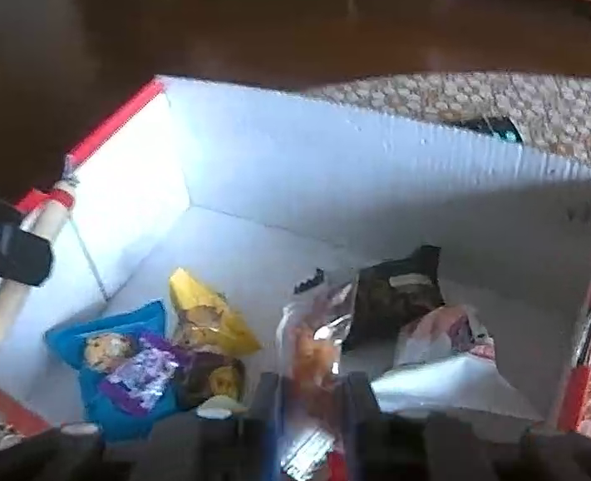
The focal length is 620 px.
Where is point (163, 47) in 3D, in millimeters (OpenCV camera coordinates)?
(-395, -571, 1757)

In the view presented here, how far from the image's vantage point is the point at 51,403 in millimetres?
330

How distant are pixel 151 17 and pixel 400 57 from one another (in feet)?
2.874

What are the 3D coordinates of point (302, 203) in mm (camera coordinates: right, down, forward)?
(5, -23, 387)

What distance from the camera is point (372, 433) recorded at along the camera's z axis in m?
0.101

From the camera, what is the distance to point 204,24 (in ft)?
5.980

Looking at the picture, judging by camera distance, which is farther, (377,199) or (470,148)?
(377,199)

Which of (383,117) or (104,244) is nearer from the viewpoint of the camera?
(383,117)

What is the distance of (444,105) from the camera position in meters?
0.510

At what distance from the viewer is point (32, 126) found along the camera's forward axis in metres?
1.559

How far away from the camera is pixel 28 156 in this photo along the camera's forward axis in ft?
4.818

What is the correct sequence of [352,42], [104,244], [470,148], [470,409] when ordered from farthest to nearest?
[352,42] → [104,244] → [470,148] → [470,409]

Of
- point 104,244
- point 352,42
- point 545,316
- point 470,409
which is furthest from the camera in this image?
point 352,42

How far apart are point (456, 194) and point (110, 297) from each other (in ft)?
0.731

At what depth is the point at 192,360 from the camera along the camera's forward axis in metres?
0.311

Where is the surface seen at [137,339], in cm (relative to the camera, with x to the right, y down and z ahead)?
(-8.3, 5.2, 31.8)

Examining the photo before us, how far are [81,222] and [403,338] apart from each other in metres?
0.192

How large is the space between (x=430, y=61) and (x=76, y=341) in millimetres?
1394

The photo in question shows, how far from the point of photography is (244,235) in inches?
16.32

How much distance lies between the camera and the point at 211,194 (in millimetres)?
424

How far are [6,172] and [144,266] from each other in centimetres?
121.5

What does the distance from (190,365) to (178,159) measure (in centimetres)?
16.1

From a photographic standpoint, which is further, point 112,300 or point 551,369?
point 112,300
